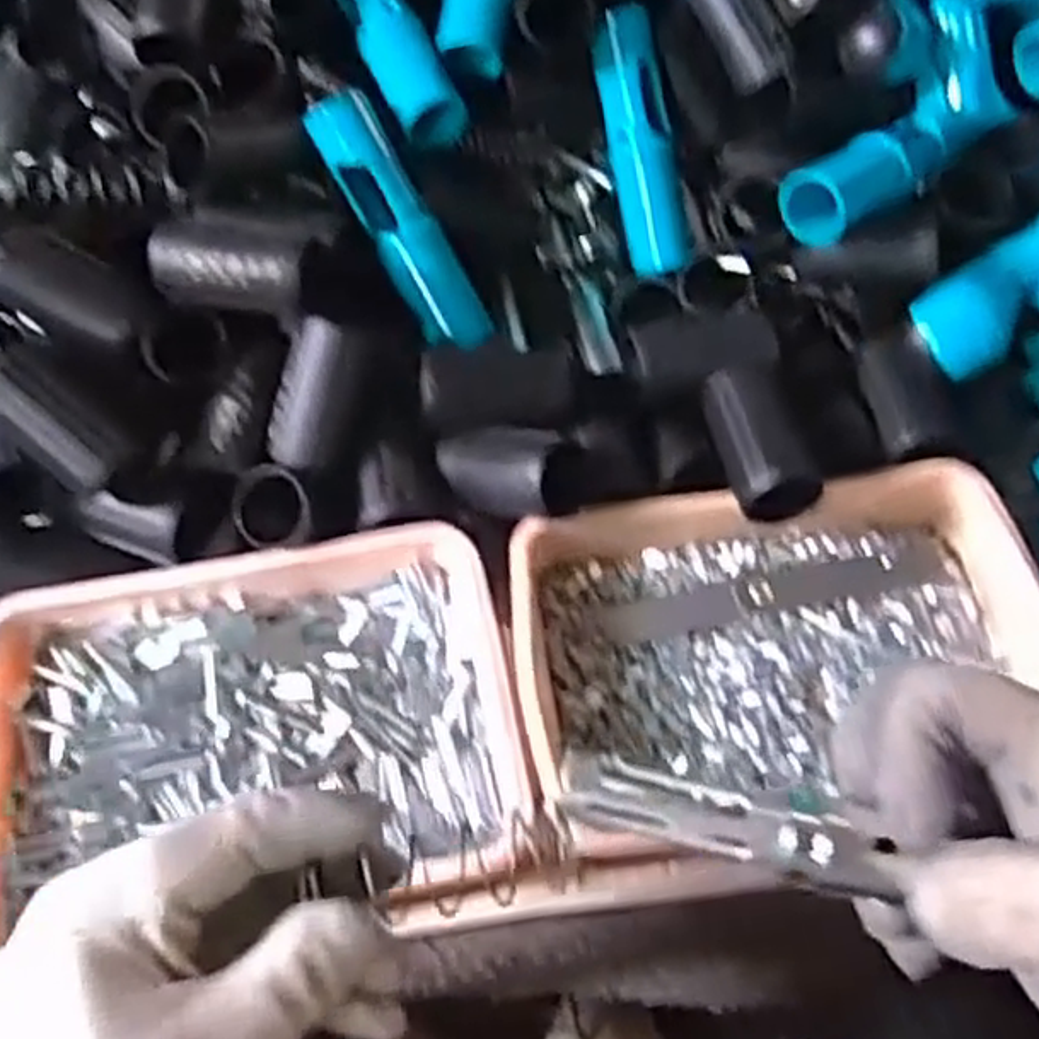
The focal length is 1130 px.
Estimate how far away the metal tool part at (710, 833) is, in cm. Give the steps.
Edge pixels: (559, 799), (902, 896)
Actual span ≈ 9.3 cm
Apparent span = √((902 - 559)² + (896 - 799)²) = 356 px
Distance = focal length · actual span / apparent span = 1130 · 9.3 / 356 = 29.5 cm
